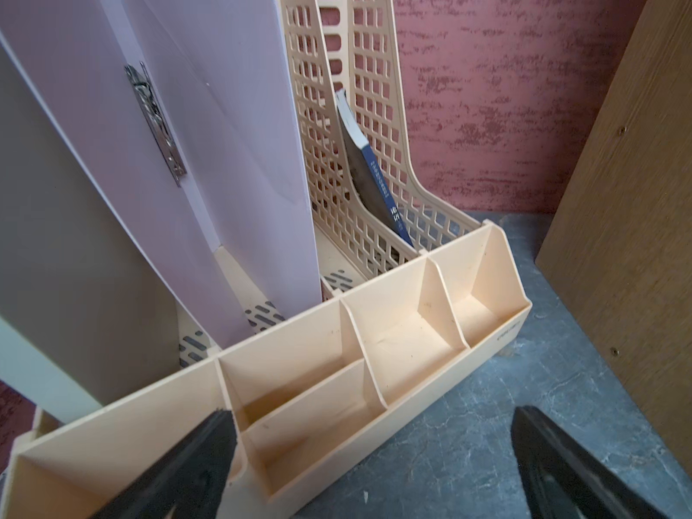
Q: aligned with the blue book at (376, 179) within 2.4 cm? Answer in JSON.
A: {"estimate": false}
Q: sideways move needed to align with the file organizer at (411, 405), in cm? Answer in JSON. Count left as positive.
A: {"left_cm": -2.7}
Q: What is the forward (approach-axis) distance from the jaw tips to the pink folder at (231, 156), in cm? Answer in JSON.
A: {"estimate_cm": 17.1}
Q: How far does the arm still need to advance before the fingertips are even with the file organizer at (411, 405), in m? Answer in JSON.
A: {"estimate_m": 0.077}
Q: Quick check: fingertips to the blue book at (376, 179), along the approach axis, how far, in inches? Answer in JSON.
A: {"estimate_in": 6.4}
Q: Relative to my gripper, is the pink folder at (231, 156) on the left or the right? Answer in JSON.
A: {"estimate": "left"}
